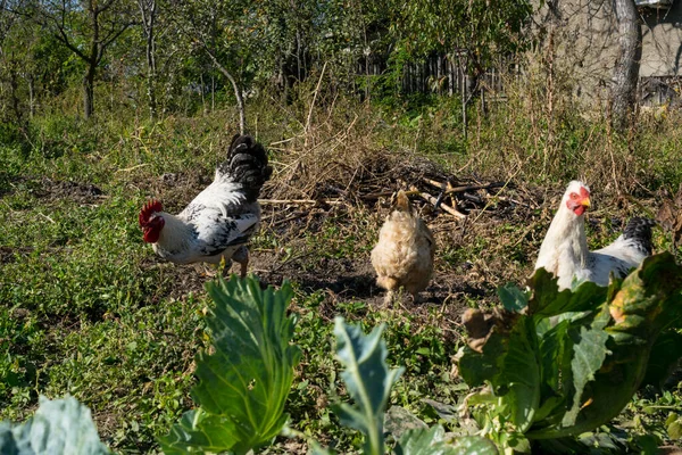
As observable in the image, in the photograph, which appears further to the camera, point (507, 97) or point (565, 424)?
point (507, 97)

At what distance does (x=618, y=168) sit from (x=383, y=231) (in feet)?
11.2

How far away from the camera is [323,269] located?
21.0ft

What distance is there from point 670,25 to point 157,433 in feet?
60.3

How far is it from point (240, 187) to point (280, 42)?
30.3 ft

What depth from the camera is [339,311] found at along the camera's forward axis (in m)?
5.16

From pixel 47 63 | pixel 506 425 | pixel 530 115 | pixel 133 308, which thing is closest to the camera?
pixel 506 425

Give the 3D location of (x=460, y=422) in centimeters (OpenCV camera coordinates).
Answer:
(52, 84, 324)

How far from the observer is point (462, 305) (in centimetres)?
534

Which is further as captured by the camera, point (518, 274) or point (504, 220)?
point (504, 220)

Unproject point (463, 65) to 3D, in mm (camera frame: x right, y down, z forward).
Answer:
(1952, -2588, 12031)

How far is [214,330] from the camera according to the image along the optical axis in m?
1.75

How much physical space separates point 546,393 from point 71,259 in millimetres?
4841

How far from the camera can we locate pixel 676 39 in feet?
59.8

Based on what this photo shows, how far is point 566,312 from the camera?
2.41 meters

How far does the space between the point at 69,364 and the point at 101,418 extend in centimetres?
57

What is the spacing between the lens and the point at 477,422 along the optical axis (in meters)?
3.04

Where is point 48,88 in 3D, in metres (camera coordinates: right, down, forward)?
(-7.94, -3.78, 20.44)

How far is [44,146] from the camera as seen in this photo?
39.4 ft

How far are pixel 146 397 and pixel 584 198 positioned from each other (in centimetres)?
275

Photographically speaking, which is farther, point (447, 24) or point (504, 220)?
point (447, 24)

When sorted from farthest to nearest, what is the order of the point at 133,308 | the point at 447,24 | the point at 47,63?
the point at 47,63
the point at 447,24
the point at 133,308

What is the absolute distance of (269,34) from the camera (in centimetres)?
1502
